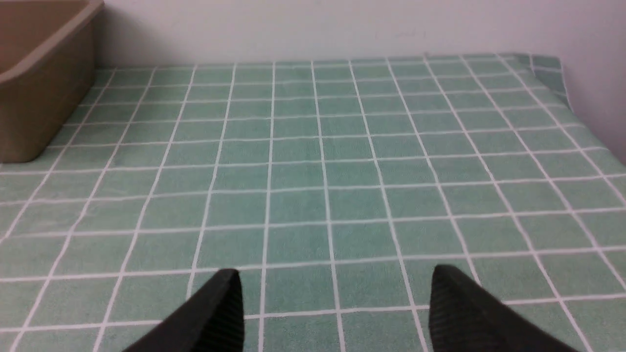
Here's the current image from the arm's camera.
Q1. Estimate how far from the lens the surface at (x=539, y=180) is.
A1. 14.8in

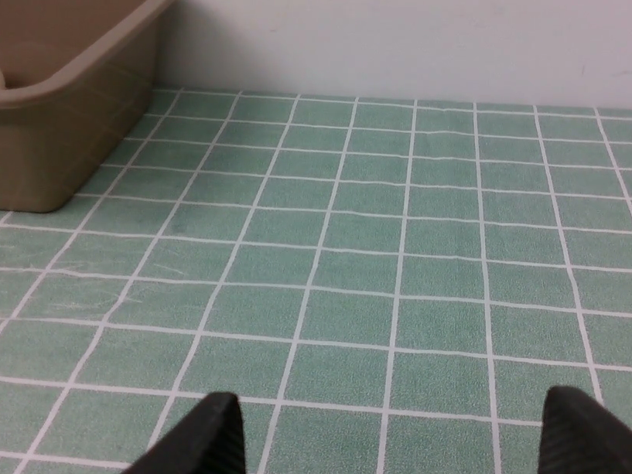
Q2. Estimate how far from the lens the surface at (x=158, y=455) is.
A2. 3.7in

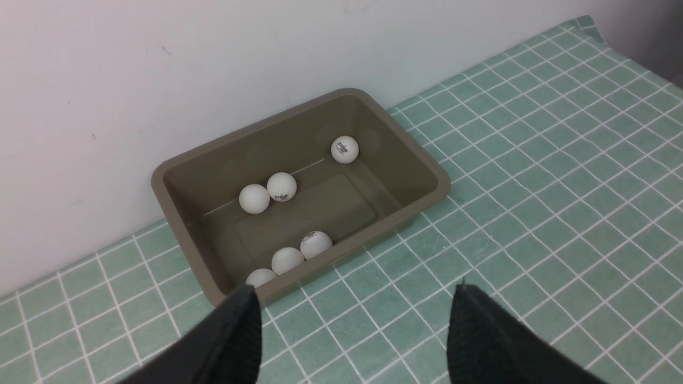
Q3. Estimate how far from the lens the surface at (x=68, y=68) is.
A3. 17.7in

